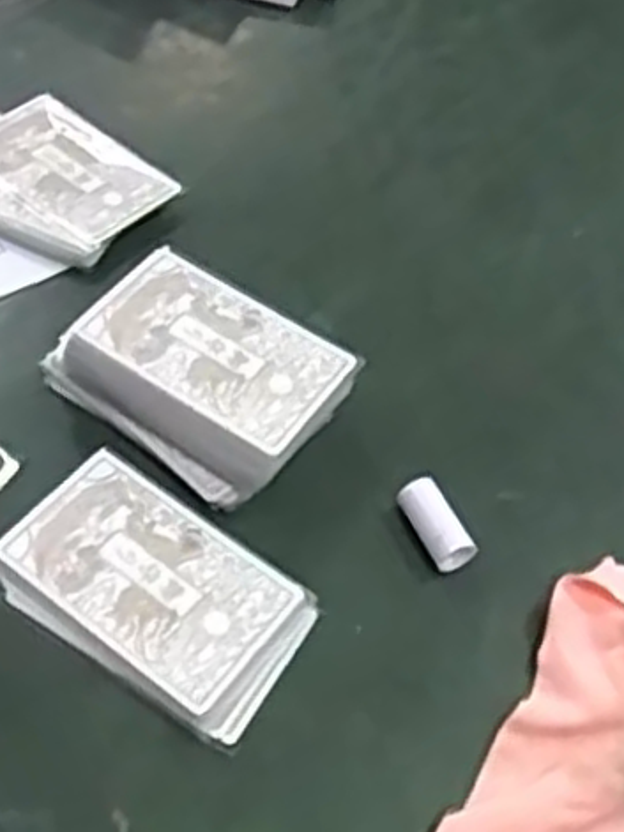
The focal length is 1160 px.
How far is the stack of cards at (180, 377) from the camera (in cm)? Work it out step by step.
Edges: (97, 299), (301, 448)
Real size ≈ 8.9 cm
Apparent size = √((301 − 97)² + (448 − 299)²) = 253 px
Depth = focal length × real size ÷ apparent size = 1160 × 8.9 ÷ 253 = 40.8 cm
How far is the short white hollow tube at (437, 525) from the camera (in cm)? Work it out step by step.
Edges: (407, 482), (463, 567)
Real size ≈ 3.4 cm
Apparent size = √((463 − 407)² + (567 − 482)²) = 102 px
Depth = focal length × real size ÷ apparent size = 1160 × 3.4 ÷ 102 = 38.7 cm
